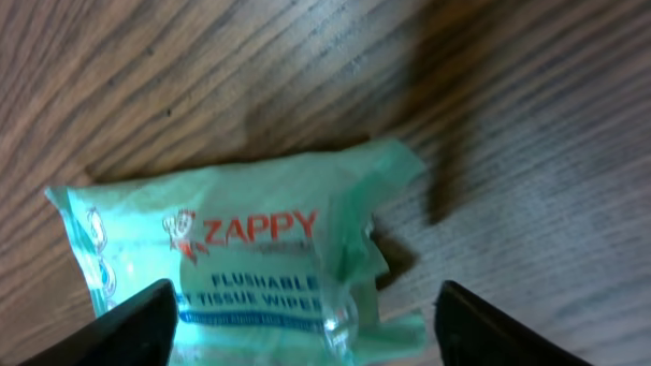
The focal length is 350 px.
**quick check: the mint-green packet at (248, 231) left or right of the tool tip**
left

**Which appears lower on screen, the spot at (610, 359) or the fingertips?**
the spot at (610, 359)

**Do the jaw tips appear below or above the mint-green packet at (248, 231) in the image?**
below

